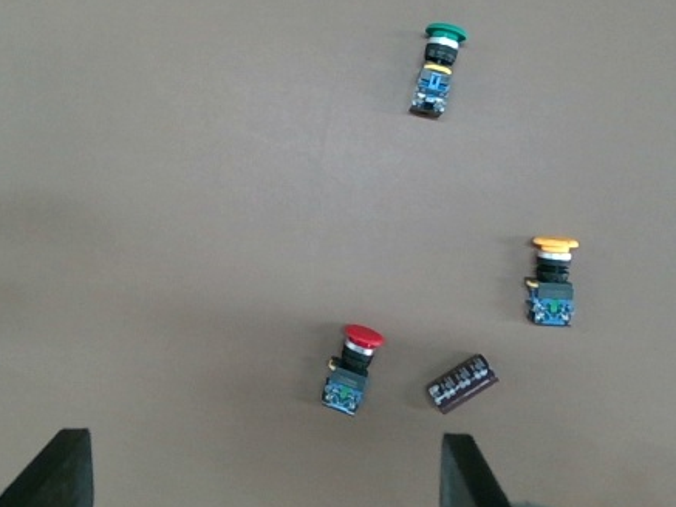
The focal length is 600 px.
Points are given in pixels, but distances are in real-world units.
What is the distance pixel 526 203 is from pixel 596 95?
120mm

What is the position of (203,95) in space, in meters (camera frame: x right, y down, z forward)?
(-0.131, -0.155, 0.573)

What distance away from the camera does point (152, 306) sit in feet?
1.933

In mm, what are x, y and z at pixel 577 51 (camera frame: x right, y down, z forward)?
(224, -190, 562)

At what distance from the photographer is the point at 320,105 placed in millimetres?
571

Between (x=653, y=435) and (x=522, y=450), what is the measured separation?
4.90 inches

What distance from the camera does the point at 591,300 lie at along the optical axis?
0.578 metres

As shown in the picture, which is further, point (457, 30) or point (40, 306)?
point (40, 306)

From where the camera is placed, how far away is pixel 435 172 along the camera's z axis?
0.573m

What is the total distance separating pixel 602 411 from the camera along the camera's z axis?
0.586 meters

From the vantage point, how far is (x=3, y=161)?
1.910 ft

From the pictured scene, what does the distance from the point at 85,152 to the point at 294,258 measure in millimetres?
233

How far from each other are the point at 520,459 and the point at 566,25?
41.6 centimetres

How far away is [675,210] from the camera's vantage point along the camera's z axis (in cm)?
57.0

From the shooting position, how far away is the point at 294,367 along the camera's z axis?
1.936ft

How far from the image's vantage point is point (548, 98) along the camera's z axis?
1.855ft

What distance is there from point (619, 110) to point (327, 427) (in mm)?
411

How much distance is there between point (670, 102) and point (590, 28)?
0.334ft

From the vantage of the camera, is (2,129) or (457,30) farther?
(2,129)

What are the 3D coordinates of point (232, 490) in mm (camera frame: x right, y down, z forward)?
(-106, 237, 601)
